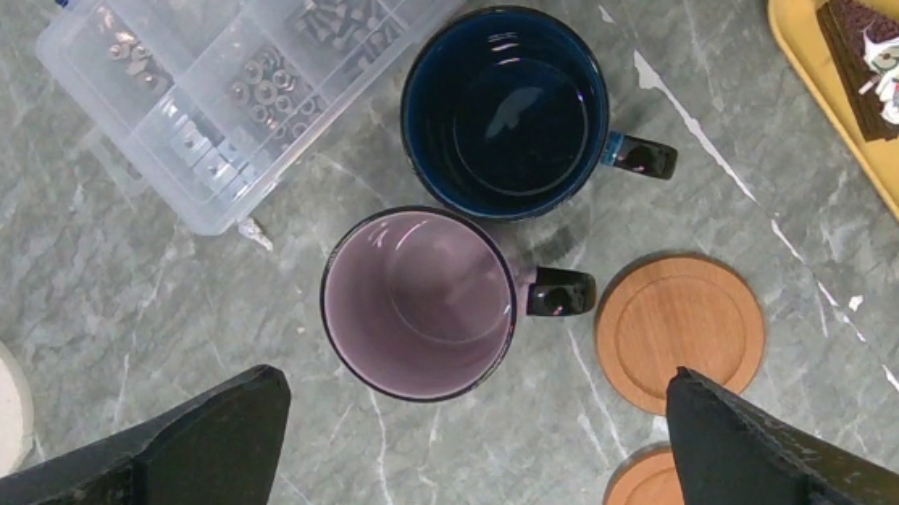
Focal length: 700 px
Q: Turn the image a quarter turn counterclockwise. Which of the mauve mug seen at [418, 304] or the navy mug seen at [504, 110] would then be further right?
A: The mauve mug.
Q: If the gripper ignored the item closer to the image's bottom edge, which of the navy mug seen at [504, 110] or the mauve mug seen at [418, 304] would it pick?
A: The navy mug.
